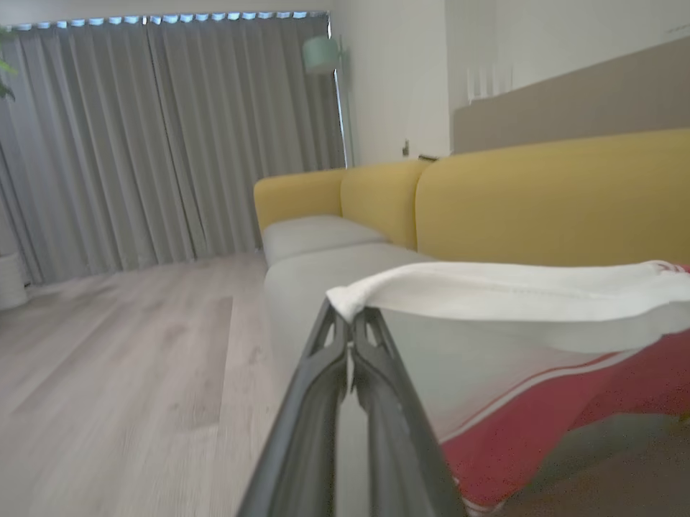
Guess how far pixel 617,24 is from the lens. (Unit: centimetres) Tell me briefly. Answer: From the viewpoint of this photo, pixel 617,24 is 109.5 cm away.
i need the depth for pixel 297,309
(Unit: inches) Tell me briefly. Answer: Pixel 297,309 sits 35.8 in from the camera.
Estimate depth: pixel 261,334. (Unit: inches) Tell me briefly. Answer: The depth of pixel 261,334 is 62.0 in.
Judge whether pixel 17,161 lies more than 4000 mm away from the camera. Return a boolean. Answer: false
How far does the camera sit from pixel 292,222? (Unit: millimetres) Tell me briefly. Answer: The distance from the camera to pixel 292,222 is 2367 mm.
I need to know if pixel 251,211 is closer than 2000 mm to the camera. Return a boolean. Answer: false
